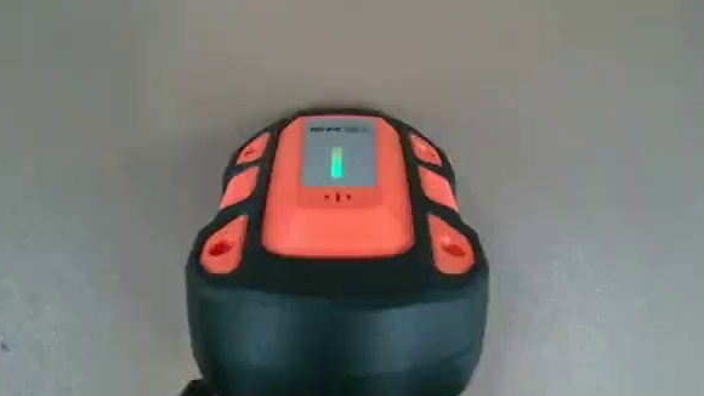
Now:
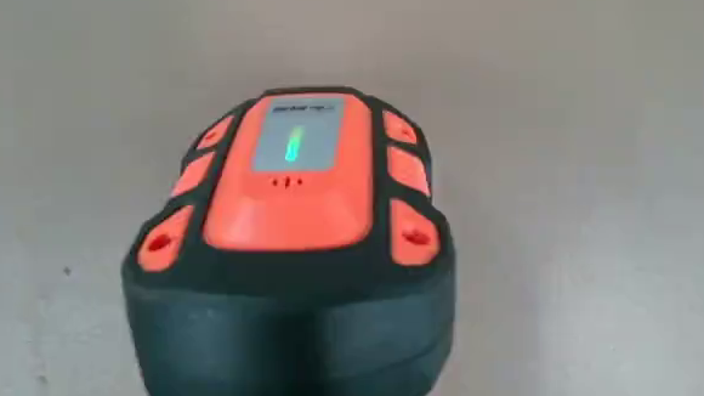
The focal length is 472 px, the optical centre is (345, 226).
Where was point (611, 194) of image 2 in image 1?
[618, 273]
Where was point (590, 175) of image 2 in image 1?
[597, 252]
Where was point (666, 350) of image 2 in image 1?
out of view
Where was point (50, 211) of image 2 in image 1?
out of view
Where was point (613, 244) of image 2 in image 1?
[618, 324]
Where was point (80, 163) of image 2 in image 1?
[21, 227]
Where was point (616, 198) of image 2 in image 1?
[622, 277]
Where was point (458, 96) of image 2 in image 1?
[459, 164]
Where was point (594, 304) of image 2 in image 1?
[594, 385]
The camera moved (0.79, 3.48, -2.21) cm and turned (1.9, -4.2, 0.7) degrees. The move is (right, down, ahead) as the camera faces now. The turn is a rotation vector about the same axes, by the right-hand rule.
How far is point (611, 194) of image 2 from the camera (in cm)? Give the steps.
Match in image 1: (618, 273)
Lens distortion: small
Without the rotation = (618, 273) rotated by (-1.9, 4.2, -0.7) degrees = (668, 288)
Parallax in y = 288 − 194 = 94 px
Pixels from centre = 288 − 226 = 62 px
Depth = (focal length × move down − pixels from centre × move ahead) / parallax = (472 × 3.48 − 62 × (-2.21)) / 94 = (1642.56 − (-137.02)) / 94 = 1779.58 / 94 = 18.9 cm
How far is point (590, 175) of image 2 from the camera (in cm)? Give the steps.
Match in image 1: (597, 252)
Lens distortion: small
Without the rotation = (597, 252) rotated by (-1.9, 4.2, -0.7) degrees = (644, 266)
Parallax in y = 266 − 175 = 91 px
Pixels from centre = 266 − 226 = 40 px
Depth = (focal length × move down − pixels from centre × move ahead) / parallax = (472 × 3.48 − 40 × (-2.21)) / 91 = (1642.56 − (-88.4)) / 91 = 1730.96 / 91 = 19.0 cm
